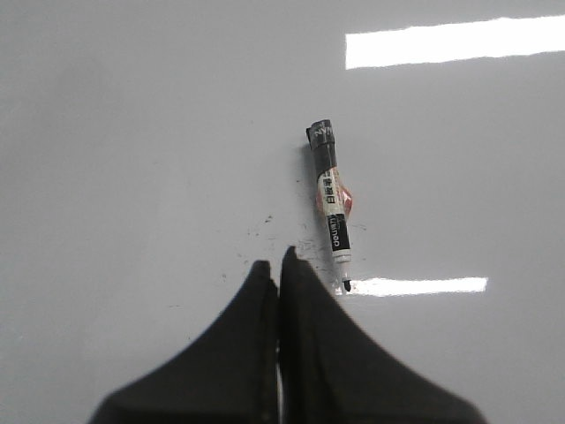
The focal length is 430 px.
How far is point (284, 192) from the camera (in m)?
0.370
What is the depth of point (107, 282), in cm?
35.5
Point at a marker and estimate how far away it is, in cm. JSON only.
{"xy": [334, 200], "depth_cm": 33.7}
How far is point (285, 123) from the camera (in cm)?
38.7
